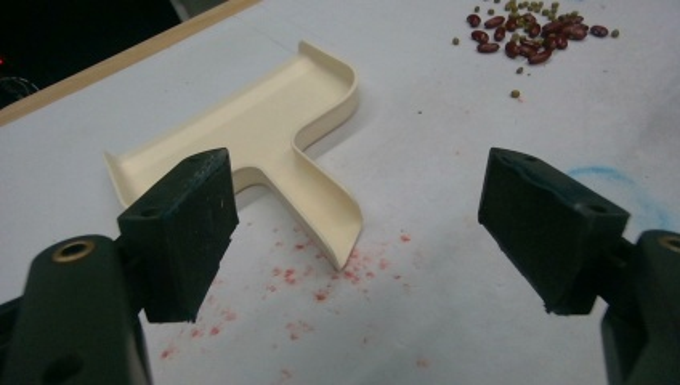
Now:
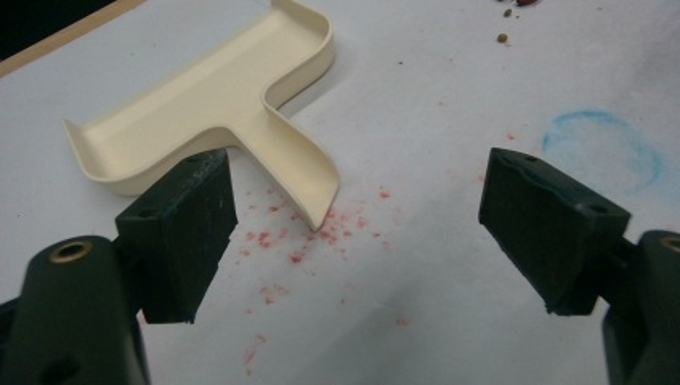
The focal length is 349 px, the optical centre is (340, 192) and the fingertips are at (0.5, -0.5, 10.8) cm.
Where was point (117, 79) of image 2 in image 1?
[153, 114]
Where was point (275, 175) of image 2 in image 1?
[300, 212]
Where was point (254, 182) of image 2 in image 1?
[280, 219]
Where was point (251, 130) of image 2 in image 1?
[279, 170]
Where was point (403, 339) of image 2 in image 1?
[423, 380]
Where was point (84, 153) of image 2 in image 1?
[121, 183]
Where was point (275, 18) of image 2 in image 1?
[301, 64]
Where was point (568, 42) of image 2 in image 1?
[577, 101]
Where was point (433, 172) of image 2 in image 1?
[451, 219]
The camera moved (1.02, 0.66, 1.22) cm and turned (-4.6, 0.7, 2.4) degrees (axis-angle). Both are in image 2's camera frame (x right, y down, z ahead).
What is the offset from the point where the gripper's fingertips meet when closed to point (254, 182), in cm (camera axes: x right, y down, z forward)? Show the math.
Match in image 1: (280, 219)
Lens distortion: small
Without the rotation = (280, 219) rotated by (4.6, -0.7, -2.4) degrees = (276, 194)
Parallax in x = 276 - 254 = 22 px
Pixels from centre = 276 - 340 = -64 px
Depth = (focal length * move right - pixels from centre * move ahead) / parallax = (349 * 1.02 - (-64) * 1.22) / 22 = (355.98 - (-78.08)) / 22 = 434.06 / 22 = 19.7 cm
Right of the camera = (x - centre x) * depth / focal length = (254 - 340) * 19.7 / 349 = -4.9 cm
Down from the camera = (y - centre y) * depth / focal length = (182 - 192) * 19.7 / 349 = -0.6 cm
Offset = (right, down, depth) - fingertips = (-4.9, -0.6, 19.7) - (0.5, -0.5, 10.8) = (-5.4, -0.1, 8.9) cm
Would the fingertips close on that exact spot? no
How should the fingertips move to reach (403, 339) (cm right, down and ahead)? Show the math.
Match in image 1: (423, 380)
Lens distortion: small
Without the rotation = (423, 380) rotated by (4.6, -0.7, -2.4) degrees = (422, 341)
Parallax in x = 422 - 403 = 19 px
Pixels from centre = 422 - 340 = 82 px
Depth = (focal length * move right - pixels from centre * move ahead) / parallax = (349 * 1.02 - 82 * 1.22) / 19 = (355.98 - 100.04) / 19 = 255.94 / 19 = 13.5 cm
Right of the camera = (x - centre x) * depth / focal length = (403 - 340) * 13.5 / 349 = 2.4 cm
Down from the camera = (y - centre y) * depth / focal length = (339 - 192) * 13.5 / 349 = 5.7 cm
Offset = (right, down, depth) - fingertips = (2.4, 5.7, 13.5) - (0.5, -0.5, 10.8) = (1.9, 6.2, 2.7) cm
Would the fingertips close on that exact spot? no
